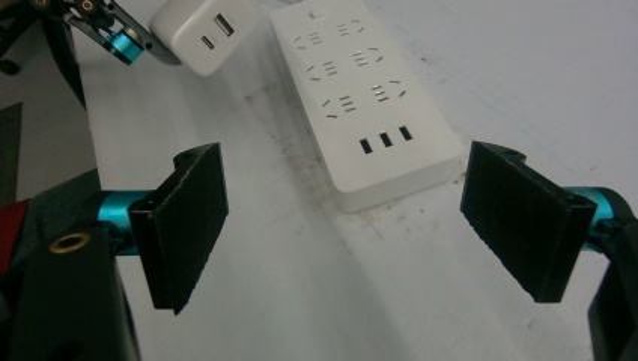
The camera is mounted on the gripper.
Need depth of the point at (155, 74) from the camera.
13.0 inches
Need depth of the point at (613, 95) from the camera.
9.6 inches
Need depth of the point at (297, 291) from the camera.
7.8 inches
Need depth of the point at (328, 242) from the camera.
8.3 inches
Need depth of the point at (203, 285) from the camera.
8.2 inches
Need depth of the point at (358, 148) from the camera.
8.3 inches
